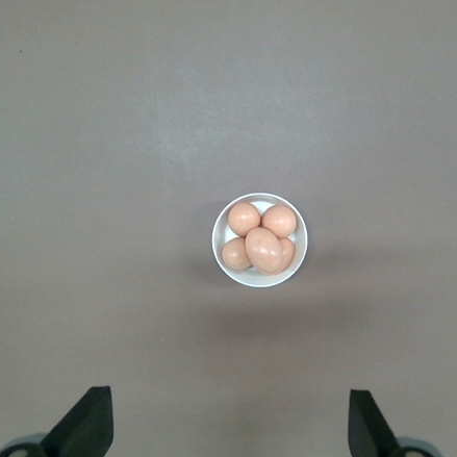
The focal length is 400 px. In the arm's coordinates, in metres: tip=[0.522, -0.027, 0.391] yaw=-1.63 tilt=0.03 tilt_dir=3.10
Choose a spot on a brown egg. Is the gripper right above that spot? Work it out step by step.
Brown egg: at (243, 216)
Going straight down, the gripper lands at: (249, 259)
Gap right in the picture ≈ -0.006 m
Gap up in the picture ≈ 0.054 m
Picture right, in the arm's axes = (cos(yaw), sin(yaw)) = (cos(-1.63), sin(-1.63)) = (-0.059, -0.998)
Picture up, in the arm's axes = (-sin(yaw), cos(yaw)) = (0.998, -0.059)
Move = gap right × picture right + gap up × picture up = -0.006 × (-0.059, -0.998) + 0.054 × (0.998, -0.059) = (0.054, 0.003) m
Target = tip + move = (0.522, -0.027) + (0.054, 0.003) = (0.576, -0.024) m
Distance to move = √(0.054² + 0.003²) = 0.054 m
Lined up (within 0.02 m)? 0.054 ≥ 0.02, so no
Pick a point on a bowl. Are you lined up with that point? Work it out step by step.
Bowl: at (250, 276)
Going straight down, the gripper lands at: (249, 259)
Gap right in the picture ≈ 0.001 m
Gap up in the picture ≈ -0.026 m
Picture right, in the arm's axes = (cos(yaw), sin(yaw)) = (cos(-1.63), sin(-1.63)) = (-0.059, -0.998)
Picture up, in the arm's axes = (-sin(yaw), cos(yaw)) = (0.998, -0.059)
Move = gap right × picture right + gap up × picture up = 0.001 × (-0.059, -0.998) + (-0.026) × (0.998, -0.059) = (-0.026, 0.001) m
Target = tip + move = (0.522, -0.027) + (-0.026, 0.001) = (0.496, -0.026) m
Distance to move = √((-0.026)² + 0.001²) = 0.026 m
Lined up (within 0.02 m)? 0.026 ≥ 0.02, so no
